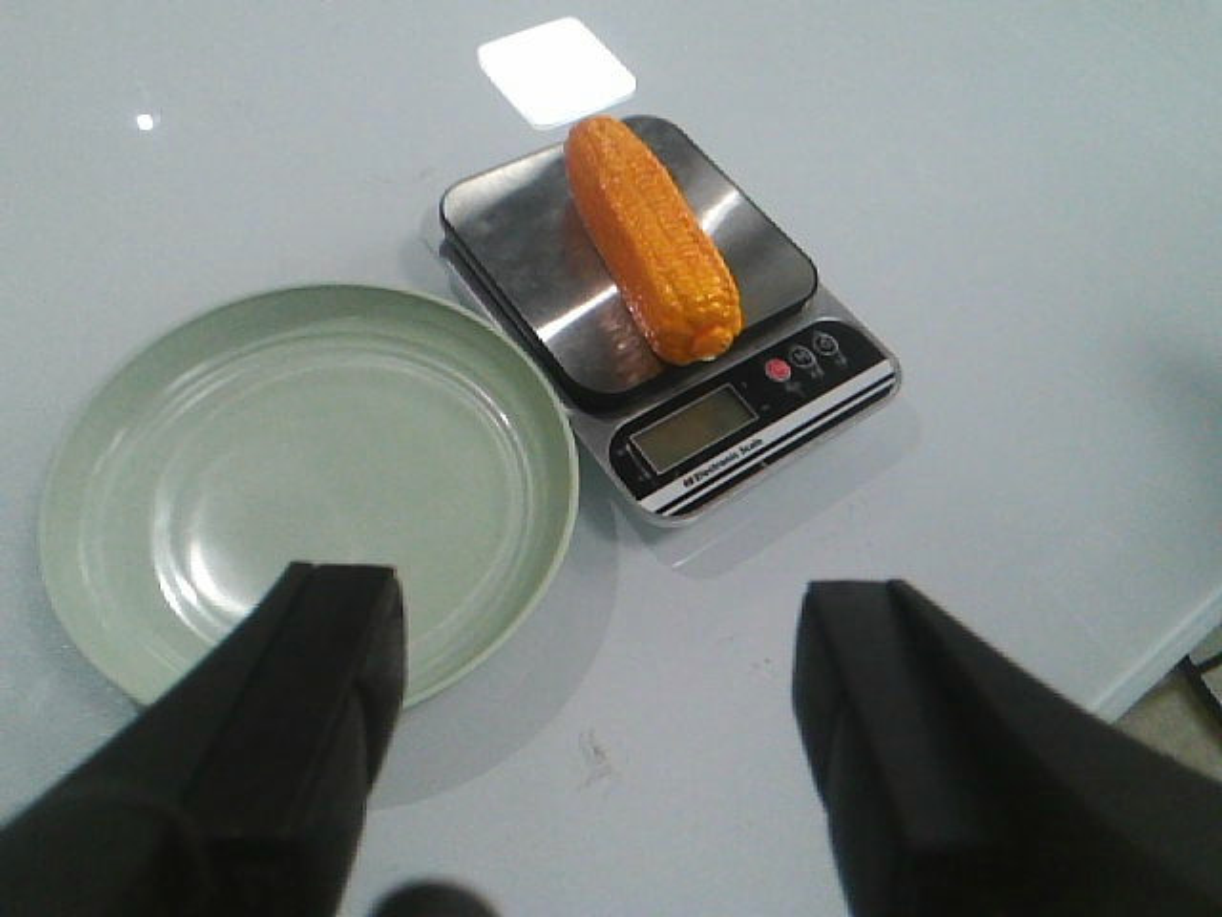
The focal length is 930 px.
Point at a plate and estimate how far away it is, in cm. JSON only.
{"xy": [325, 425], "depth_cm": 39.6}
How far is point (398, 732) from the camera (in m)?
0.336
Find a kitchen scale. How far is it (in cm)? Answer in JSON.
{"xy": [680, 434], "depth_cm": 39.2}
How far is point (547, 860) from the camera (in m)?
0.318
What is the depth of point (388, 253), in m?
0.466
